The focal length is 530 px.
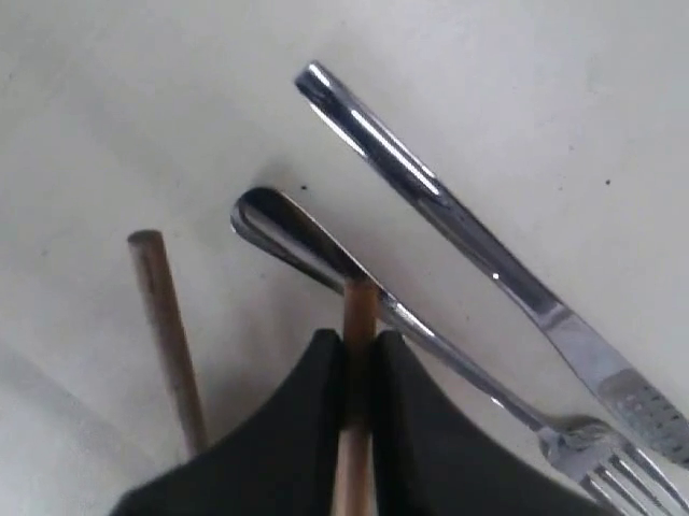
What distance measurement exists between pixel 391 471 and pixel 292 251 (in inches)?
3.75

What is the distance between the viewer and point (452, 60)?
148mm

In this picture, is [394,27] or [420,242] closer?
[394,27]

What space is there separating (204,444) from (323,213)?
3.83 inches

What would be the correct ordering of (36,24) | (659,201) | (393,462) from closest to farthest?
(393,462)
(36,24)
(659,201)

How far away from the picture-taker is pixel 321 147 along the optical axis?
6.12 inches

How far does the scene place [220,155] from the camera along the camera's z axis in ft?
0.511

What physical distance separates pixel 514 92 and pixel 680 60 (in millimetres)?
47

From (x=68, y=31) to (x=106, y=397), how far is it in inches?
4.63

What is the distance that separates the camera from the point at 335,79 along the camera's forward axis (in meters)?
0.149

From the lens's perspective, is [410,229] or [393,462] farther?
[410,229]

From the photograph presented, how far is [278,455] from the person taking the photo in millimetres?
67

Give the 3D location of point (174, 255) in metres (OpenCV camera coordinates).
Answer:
(-0.053, 0.006, 0.166)

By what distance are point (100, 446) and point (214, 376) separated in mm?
51

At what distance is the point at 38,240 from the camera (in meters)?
0.163

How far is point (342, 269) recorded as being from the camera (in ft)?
0.553

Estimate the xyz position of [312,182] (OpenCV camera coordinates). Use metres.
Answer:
(-0.009, -0.016, 0.159)

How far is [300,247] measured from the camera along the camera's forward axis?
0.166 meters

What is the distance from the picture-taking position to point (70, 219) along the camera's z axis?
0.161 meters

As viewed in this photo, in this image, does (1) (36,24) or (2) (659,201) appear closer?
(1) (36,24)

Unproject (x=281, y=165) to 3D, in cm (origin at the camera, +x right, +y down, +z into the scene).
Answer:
(-1.8, -2.1, 15.7)

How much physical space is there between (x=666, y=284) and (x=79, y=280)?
188 mm

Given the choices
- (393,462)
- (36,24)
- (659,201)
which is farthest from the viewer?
(659,201)
